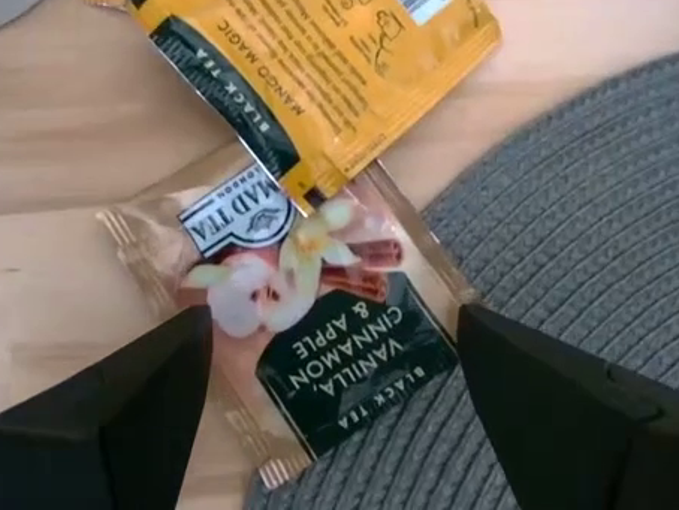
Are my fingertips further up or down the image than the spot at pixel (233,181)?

In the image, the fingertips appear further down.

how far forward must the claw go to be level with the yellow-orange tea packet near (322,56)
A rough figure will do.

Around 25 millimeters to go.

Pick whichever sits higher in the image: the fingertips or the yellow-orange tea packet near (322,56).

In the image, the yellow-orange tea packet near (322,56) appears higher than the fingertips.

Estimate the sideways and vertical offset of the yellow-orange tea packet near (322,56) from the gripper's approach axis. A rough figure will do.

Move 4 millimeters to the left and 58 millimeters up.

